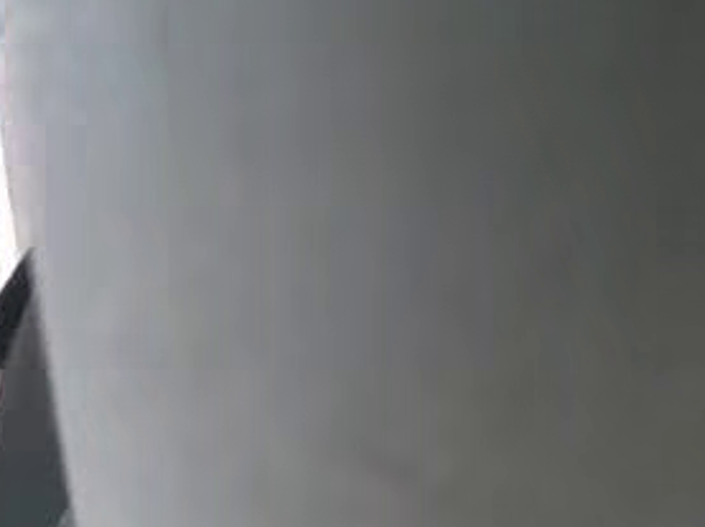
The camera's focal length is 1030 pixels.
Checking: how far is the spot at pixel (x=278, y=367) from my camera right now in m? Number only.
0.051
Estimate the distance from the camera to the spot at pixel (x=321, y=16). Report lengths in m. Number only.
0.045
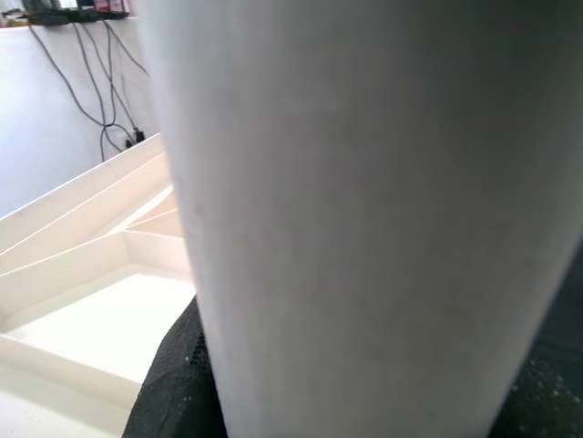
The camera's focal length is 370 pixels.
Checking: how far is the spot at pixel (x=412, y=289) from my camera right now in m? Number only.
0.052
Estimate the distance from the camera to the spot at pixel (x=299, y=75). Report lengths in m. Number only.
0.041
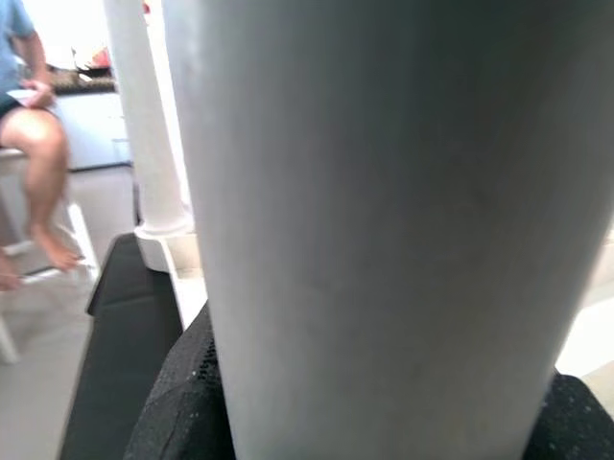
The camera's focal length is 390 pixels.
Checking: how far is the spot at pixel (x=459, y=128) from my camera right now in m? Number only.
0.039
Estimate the distance from the camera to the spot at pixel (x=545, y=422). Report lengths in m. Number only.
0.062
